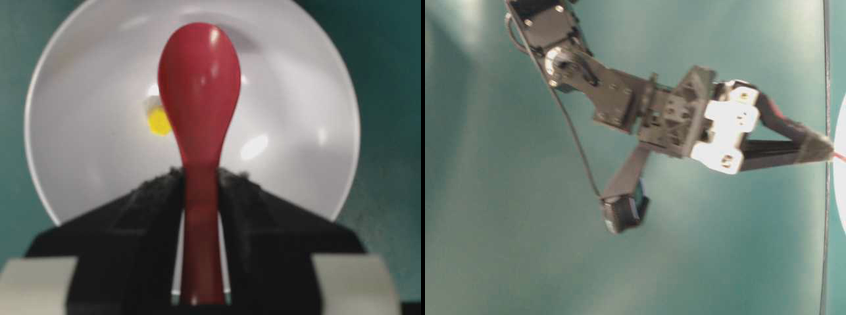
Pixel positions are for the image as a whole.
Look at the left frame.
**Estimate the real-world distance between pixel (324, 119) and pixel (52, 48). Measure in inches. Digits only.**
5.4

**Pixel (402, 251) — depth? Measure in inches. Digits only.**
11.4

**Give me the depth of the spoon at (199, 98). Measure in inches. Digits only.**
6.8

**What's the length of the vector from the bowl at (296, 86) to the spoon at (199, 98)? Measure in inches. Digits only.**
3.1

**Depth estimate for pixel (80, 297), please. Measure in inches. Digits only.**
2.6

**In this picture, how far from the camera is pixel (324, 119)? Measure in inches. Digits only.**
8.6

